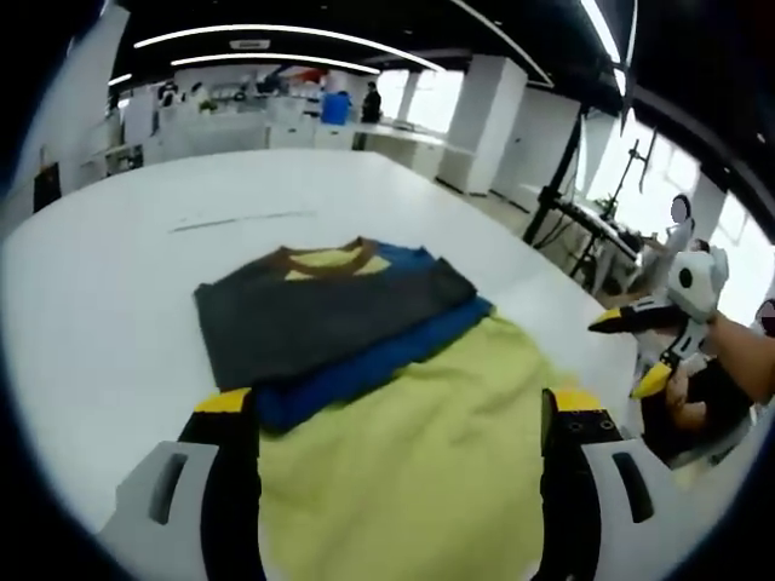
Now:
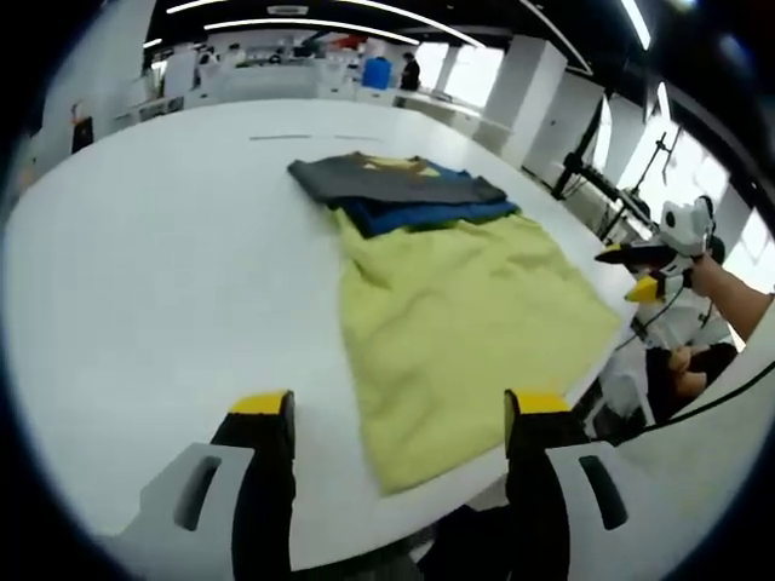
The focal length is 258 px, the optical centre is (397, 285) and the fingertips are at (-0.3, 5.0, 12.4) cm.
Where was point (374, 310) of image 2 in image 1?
[302, 547]
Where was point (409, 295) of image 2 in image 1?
[344, 517]
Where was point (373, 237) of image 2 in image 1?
[289, 432]
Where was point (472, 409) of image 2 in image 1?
out of view
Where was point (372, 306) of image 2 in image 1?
[299, 541]
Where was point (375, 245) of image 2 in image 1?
[294, 443]
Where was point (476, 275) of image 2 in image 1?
[432, 451]
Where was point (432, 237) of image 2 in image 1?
[372, 409]
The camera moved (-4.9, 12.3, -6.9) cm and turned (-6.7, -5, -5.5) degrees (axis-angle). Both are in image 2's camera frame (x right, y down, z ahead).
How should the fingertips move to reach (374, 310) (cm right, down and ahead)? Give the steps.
Match in image 1: (302, 547)
Lens distortion: too large to triangulate
Depth ≈ 17.9 cm
Right of the camera = (x − centre x) × depth ÷ focal length = (374 − 397) × 17.9 ÷ 258 = -1.6 cm
Down from the camera = (y − centre y) × depth ÷ focal length = (310 − 285) × 17.9 ÷ 258 = 1.7 cm
From the fingertips = (right, down, depth) − fingertips = (-1.6, 1.7, 17.9) − (-0.3, 5.0, 12.4) = (-1.3, -3.3, 5.5) cm
Would closing now pinch that exact spot? no
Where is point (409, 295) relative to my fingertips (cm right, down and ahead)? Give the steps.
Match in image 1: (344, 517)
Lens distortion: too large to triangulate
Depth ≈ 19.6 cm
Right of the camera = (x − centre x) × depth ÷ focal length = (409 − 397) × 19.6 ÷ 258 = 0.9 cm
Down from the camera = (y − centre y) × depth ÷ focal length = (295 − 285) × 19.6 ÷ 258 = 0.8 cm
From the fingertips = (right, down, depth) − fingertips = (0.9, 0.8, 19.6) − (-0.3, 5.0, 12.4) = (1.2, -4.2, 7.2) cm
Would closing now pinch that exact spot? no
